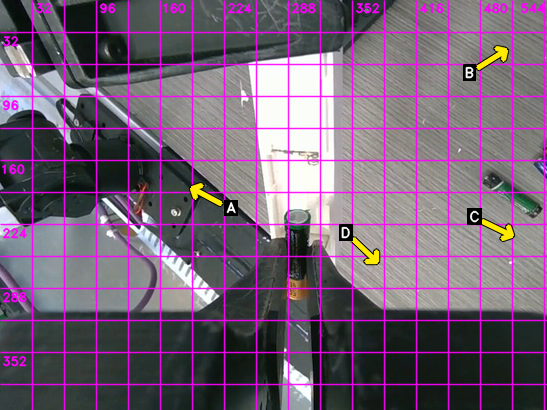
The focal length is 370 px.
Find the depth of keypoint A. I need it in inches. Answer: approximately 15.9 inches
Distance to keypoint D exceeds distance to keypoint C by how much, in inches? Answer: approximately 2.5 inches
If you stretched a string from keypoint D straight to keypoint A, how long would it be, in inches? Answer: approximately 8.1 inches
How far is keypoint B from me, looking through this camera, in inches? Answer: approximately 9.3 inches
